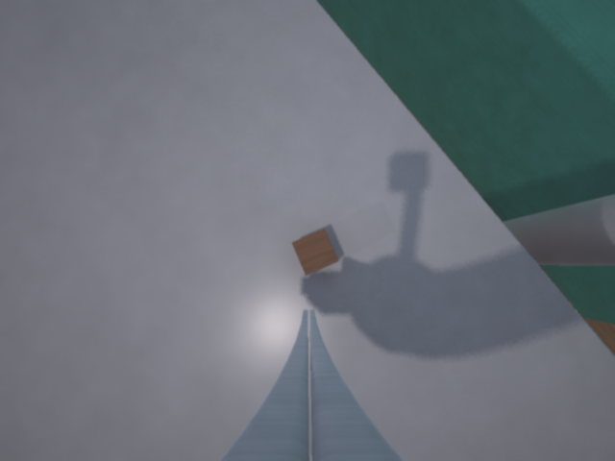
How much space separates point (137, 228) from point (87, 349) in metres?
0.139

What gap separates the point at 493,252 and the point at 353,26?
3.092 ft

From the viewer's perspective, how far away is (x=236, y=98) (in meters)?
0.356

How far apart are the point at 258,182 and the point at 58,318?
264mm

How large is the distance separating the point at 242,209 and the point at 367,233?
0.137 meters

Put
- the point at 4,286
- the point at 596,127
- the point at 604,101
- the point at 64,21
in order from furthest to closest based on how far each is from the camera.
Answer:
the point at 596,127 > the point at 604,101 > the point at 64,21 > the point at 4,286

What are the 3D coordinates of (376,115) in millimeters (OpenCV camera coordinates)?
(75, -126, 343)

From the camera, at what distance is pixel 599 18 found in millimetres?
435

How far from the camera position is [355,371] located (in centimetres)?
31.5

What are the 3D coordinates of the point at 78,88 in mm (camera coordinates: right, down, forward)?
(-272, -168, 370)

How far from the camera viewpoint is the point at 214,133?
1.158 feet

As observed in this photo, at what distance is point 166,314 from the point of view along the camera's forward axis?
0.334 m

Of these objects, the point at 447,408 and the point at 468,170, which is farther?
the point at 468,170

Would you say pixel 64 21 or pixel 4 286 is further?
pixel 64 21

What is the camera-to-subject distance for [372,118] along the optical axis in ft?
1.124

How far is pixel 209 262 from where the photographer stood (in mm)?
337

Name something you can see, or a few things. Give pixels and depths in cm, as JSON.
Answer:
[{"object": "cube", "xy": [315, 252], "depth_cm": 29.6}]

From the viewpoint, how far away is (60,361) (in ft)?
1.103
